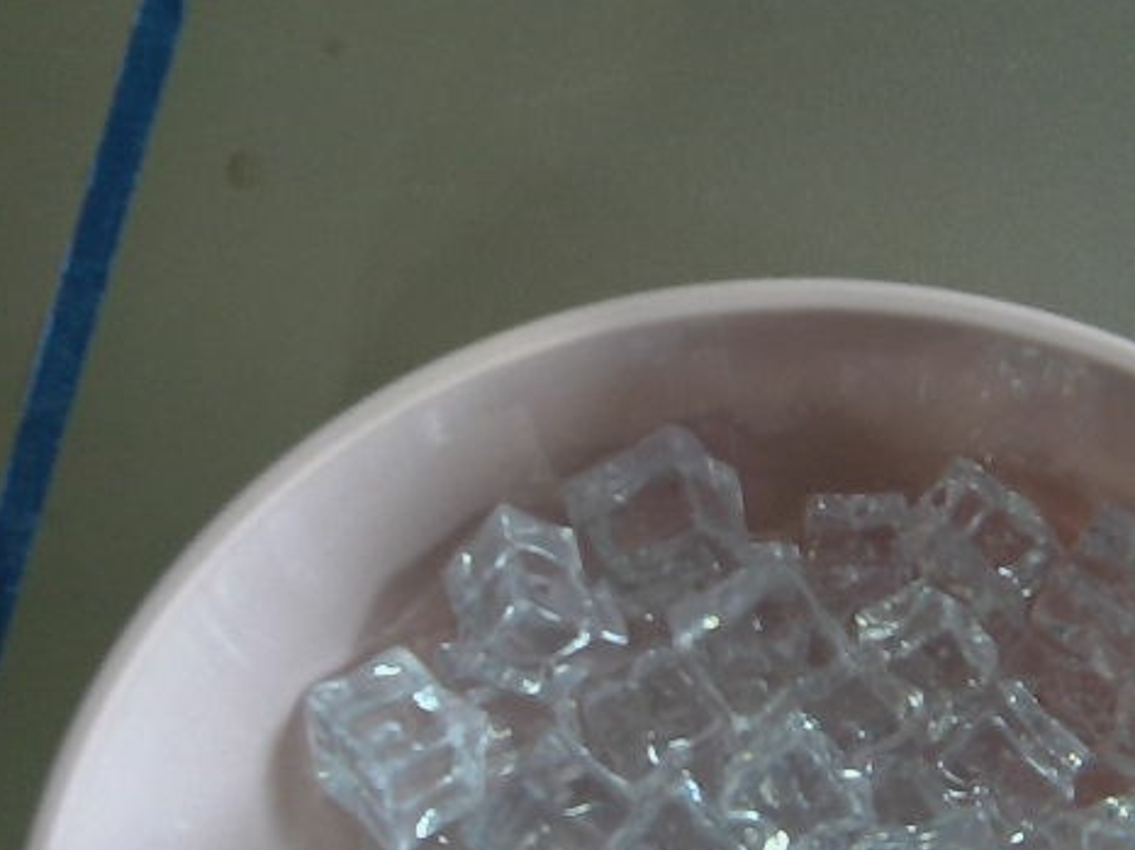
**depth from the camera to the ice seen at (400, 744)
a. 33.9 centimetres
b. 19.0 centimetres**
b.

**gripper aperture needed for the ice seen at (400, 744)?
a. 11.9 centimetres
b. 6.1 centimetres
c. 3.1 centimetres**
c.

